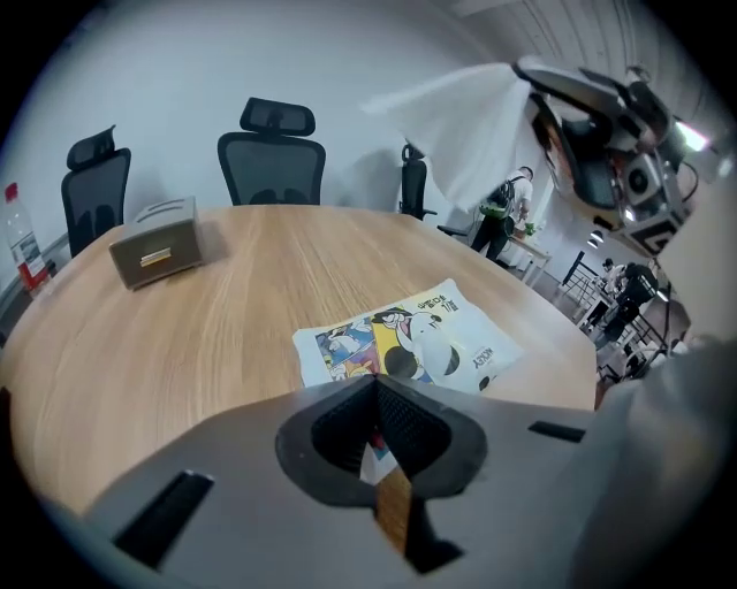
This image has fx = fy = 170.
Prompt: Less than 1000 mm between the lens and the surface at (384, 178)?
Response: no

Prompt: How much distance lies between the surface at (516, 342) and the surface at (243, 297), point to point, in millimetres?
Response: approx. 342 mm

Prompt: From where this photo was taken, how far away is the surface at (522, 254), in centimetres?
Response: approx. 226.5 cm

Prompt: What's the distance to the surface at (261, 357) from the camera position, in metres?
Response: approx. 0.119 m

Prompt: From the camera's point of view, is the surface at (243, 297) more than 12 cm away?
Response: yes

